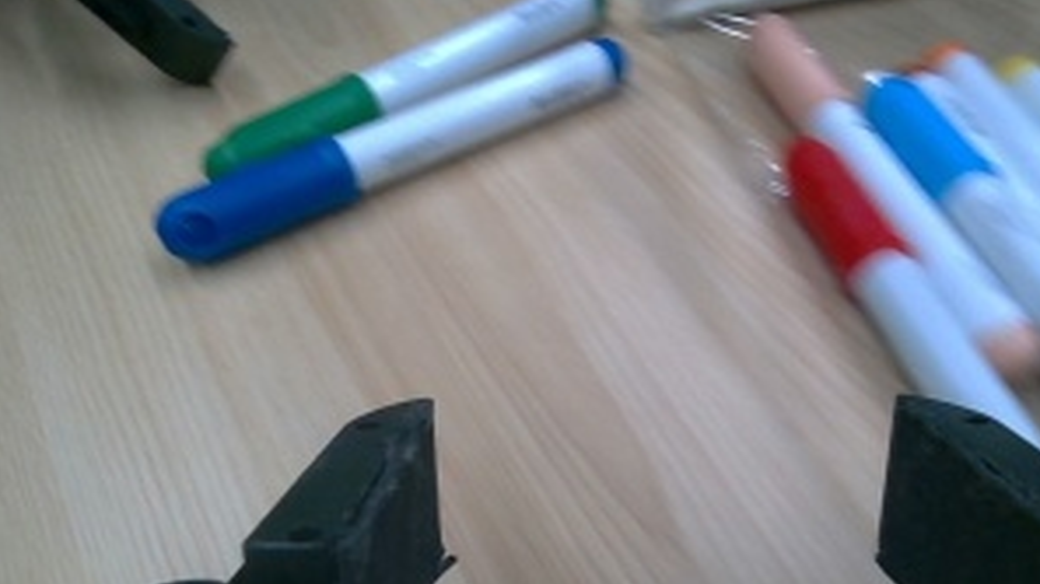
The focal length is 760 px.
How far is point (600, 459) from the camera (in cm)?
16.2
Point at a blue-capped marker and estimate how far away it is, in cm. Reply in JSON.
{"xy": [285, 190], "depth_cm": 18.1}
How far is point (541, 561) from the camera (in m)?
0.15
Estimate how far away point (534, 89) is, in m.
0.21
